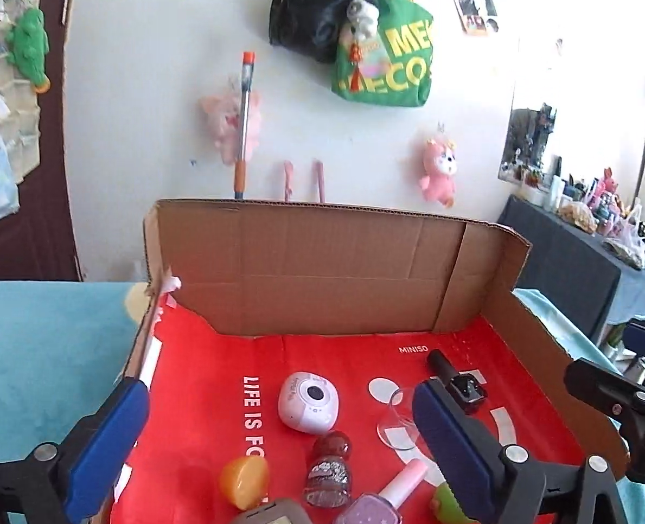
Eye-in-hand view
### I need to know: is the cardboard box near [336, 261] nearer the camera than the sparkly bottle near [330, 470] is?
Nope.

### I need to know: is the white round gadget near [309, 403] nearer the camera than the green bag near [389, 66] is?
Yep.

### I need to know: is the black bottle near [452, 381] nearer the camera than the point at [117, 239] is?
Yep.

### I need to know: is the purple nail polish bottle near [371, 517] nearer the camera than the white wall near [173, 104] is?
Yep.

### I need to know: is the orange ball near [243, 481] nearer the camera than the point at [136, 263] is?
Yep.

### I need to know: is the point at [45, 213] nearer the camera than the point at [455, 176] is?
Yep.

